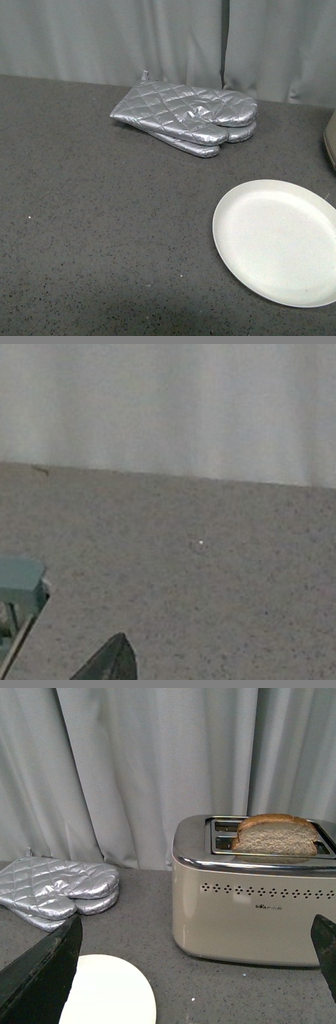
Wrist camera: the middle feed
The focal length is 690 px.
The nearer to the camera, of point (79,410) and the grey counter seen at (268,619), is the grey counter seen at (268,619).
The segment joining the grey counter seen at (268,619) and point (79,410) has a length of 30.1 centimeters.
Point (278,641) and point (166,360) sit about 29.0 centimeters from each other.
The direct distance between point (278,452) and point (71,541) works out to 21.5 centimeters.
